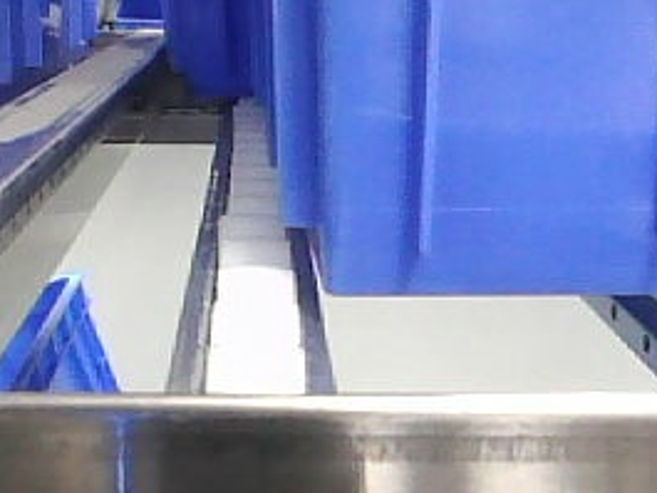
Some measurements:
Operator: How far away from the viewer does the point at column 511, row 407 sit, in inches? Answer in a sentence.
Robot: It's roughly 7.8 in from the lens.
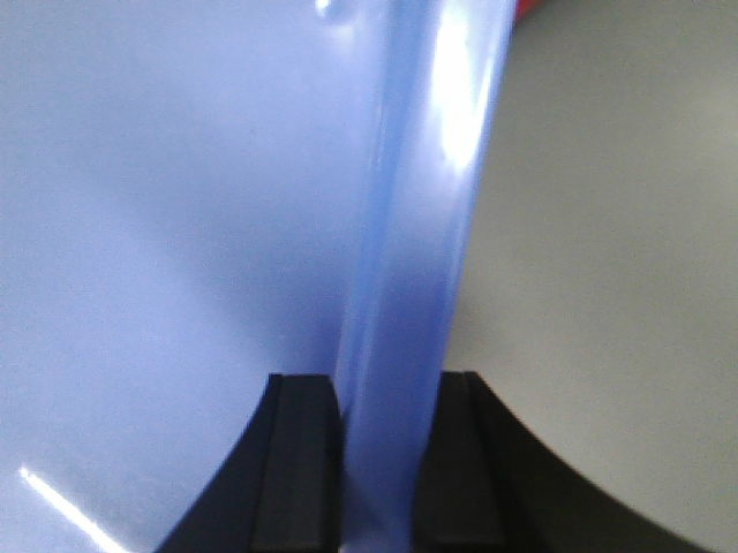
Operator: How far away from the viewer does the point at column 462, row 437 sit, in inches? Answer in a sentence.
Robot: It's roughly 3.5 in from the lens.
